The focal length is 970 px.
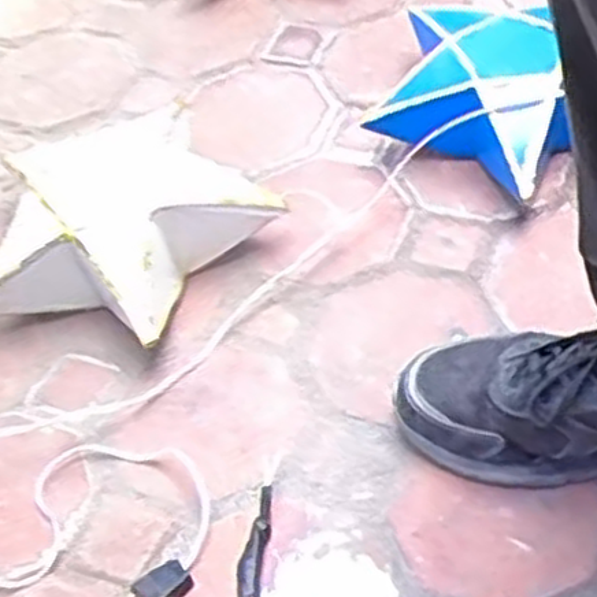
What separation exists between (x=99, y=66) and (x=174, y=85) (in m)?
0.09

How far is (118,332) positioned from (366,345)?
0.20 m

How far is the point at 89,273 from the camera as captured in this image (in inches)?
30.69

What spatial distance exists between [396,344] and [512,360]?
5.24 inches

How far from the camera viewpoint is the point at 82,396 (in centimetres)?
76.0

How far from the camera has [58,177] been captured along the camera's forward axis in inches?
31.67

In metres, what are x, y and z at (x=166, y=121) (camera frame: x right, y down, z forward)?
(-0.115, -0.155, 0.884)

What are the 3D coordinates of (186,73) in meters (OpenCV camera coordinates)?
(-0.113, -0.231, 1.037)

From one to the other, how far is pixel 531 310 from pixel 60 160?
40.1 centimetres

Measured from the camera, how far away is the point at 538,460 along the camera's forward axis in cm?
62.8

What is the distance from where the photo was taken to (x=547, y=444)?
24.39 inches

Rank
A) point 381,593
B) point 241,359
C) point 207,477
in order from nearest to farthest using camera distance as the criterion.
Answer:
point 381,593 < point 207,477 < point 241,359

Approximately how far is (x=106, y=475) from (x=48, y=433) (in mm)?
56

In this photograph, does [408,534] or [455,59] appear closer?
[408,534]

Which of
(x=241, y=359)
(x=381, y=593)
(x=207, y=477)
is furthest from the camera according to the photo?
(x=241, y=359)

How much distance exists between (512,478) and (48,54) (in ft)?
2.30

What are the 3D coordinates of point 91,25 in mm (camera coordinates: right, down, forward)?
(-221, -293, 1099)

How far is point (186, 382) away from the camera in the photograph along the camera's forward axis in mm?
763

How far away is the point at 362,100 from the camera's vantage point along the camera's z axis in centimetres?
95.9

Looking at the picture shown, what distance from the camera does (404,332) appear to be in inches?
30.08

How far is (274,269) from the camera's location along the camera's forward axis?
0.82 meters

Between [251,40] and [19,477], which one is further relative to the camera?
[251,40]

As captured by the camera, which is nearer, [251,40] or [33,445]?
[33,445]
